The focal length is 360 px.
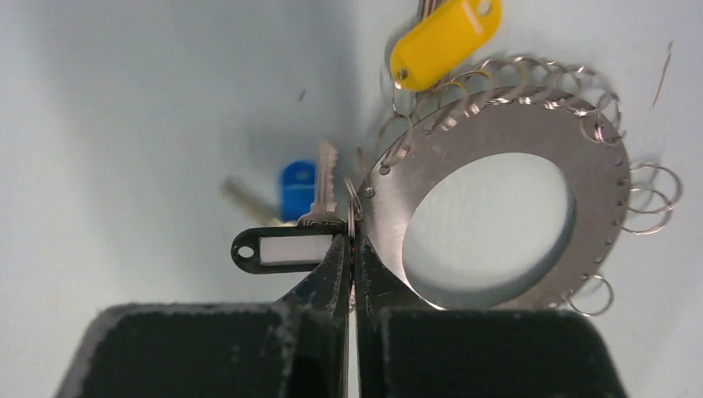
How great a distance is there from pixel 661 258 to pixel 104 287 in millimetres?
304

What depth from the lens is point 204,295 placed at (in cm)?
19.7

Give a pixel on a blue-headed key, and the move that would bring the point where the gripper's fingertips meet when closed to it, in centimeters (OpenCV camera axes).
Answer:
[297, 189], offset (-2.6, -2.2, 1.4)

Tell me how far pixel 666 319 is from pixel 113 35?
0.32 m

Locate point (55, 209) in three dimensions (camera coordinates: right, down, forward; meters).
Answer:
(-0.148, 0.004, 0.174)

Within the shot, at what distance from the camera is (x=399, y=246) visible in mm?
180

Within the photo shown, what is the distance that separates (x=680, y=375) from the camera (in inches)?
8.99

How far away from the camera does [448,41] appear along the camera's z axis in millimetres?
137

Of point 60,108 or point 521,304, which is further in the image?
point 521,304

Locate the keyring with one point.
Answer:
(497, 124)

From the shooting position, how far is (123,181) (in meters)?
0.17

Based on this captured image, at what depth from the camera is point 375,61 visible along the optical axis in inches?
5.82

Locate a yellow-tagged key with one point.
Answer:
(443, 40)

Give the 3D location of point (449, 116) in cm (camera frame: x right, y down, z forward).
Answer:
(4.1, -3.6, 15.2)

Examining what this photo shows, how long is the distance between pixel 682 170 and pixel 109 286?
0.984ft

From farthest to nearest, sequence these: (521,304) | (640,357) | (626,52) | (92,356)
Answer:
(640,357) > (521,304) > (626,52) > (92,356)

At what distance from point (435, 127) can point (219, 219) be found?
11.3 centimetres

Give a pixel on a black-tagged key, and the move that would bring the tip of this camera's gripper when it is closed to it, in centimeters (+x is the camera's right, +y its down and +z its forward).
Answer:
(286, 249), offset (-2.8, 0.3, -0.2)

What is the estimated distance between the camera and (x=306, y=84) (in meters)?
0.15

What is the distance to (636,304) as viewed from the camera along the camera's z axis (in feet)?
0.67

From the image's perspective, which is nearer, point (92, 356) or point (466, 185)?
point (92, 356)
